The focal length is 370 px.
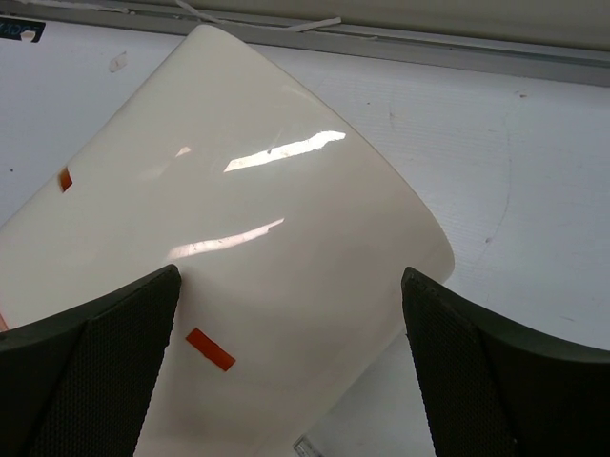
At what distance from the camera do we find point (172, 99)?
0.17 m

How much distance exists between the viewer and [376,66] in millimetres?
429

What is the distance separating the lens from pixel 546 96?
1.244ft

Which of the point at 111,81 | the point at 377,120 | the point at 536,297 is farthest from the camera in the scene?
the point at 111,81

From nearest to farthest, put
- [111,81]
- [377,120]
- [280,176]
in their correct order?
[280,176]
[377,120]
[111,81]

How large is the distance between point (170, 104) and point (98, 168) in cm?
4.4

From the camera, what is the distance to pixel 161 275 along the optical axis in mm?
134

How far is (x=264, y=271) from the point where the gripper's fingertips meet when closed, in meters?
0.01

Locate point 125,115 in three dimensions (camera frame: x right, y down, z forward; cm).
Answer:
(-8.7, -5.7, 17.8)

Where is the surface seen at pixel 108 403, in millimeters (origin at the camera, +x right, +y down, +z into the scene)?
(-52, 44, 97)

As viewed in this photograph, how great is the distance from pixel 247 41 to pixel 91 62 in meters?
0.23

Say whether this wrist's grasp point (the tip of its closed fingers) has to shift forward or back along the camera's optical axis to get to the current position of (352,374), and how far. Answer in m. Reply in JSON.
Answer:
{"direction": "forward", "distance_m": 0.027}

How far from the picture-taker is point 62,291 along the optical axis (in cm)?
15.8

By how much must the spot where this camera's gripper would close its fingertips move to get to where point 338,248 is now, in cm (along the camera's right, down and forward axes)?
(2.0, -1.1, 0.6)

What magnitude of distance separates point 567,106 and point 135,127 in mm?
406

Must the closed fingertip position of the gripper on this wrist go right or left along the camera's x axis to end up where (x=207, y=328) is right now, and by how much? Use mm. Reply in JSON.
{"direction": "left", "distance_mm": 35}

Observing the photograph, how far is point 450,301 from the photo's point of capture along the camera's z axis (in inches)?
4.19

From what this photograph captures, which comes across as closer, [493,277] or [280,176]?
[280,176]

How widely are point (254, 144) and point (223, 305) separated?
6.8 cm

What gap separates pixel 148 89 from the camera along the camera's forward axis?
0.18 m

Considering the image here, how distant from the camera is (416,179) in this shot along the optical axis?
1.285 feet

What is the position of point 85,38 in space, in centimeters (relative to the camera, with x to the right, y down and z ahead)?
(-31.9, -28.4, 53.5)

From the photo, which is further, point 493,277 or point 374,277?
point 493,277

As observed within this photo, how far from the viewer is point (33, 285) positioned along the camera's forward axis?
0.528ft

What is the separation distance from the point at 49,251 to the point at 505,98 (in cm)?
42.1

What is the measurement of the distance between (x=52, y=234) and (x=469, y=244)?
342 mm

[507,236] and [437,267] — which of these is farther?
[507,236]
